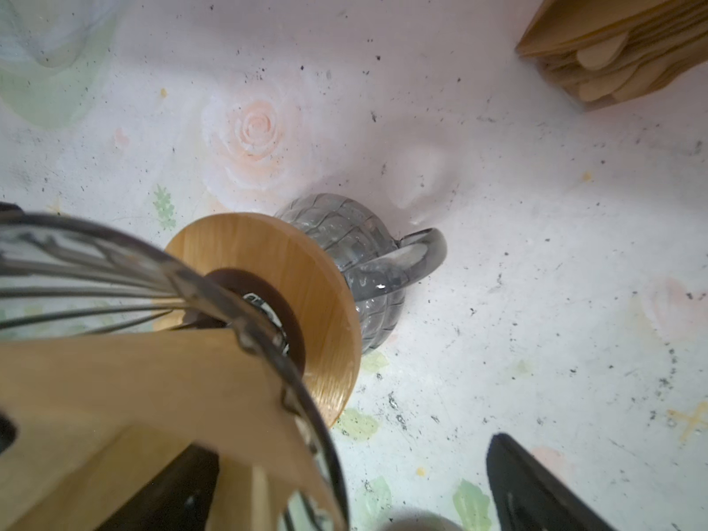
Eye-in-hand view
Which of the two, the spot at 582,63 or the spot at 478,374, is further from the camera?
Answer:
Between the spot at 582,63 and the spot at 478,374, the one lying at greater depth is the spot at 478,374.
